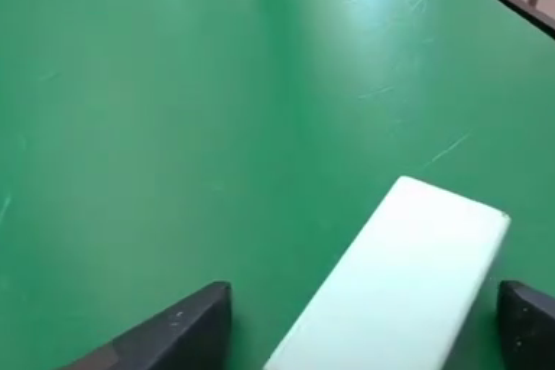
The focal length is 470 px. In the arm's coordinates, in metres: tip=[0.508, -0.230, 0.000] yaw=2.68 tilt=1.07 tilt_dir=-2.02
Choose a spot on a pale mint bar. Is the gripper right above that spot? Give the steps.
Pale mint bar: pixel (386, 312)
Going straight down, the gripper lands at: (363, 311)
Gap right in the image ~ 0.004 m
Gap up in the image ~ -0.010 m
Image right, in the arm's axes = (cos(yaw), sin(yaw)) = (cos(2.68), sin(2.68)) = (-0.895, 0.445)
Image up, in the arm's axes = (-sin(yaw), cos(yaw)) = (-0.445, -0.895)
Move = gap right * image right + gap up * image up = 0.004 * (-0.895, 0.445) + (-0.010) * (-0.445, -0.895) = (0.001, 0.011) m
Goal = tip + move = (0.508, -0.230) + (0.001, 0.011) = (0.509, -0.219) m
Length of the move = sqrt(0.001**2 + 0.011**2) = 0.011 m
Lined up (within 0.02 m)? 0.011 < 0.02, so yes
